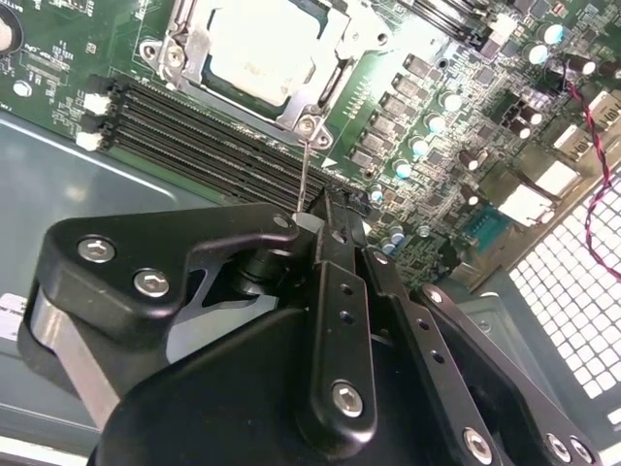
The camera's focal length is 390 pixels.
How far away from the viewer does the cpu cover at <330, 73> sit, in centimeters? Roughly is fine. 18 centimeters
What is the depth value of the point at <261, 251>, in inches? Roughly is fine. 4 inches
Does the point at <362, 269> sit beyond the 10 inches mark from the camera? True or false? false
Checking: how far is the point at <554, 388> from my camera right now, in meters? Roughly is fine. 0.16 meters
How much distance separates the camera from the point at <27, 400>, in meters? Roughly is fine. 0.25 meters
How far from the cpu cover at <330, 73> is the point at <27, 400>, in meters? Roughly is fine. 0.28 meters
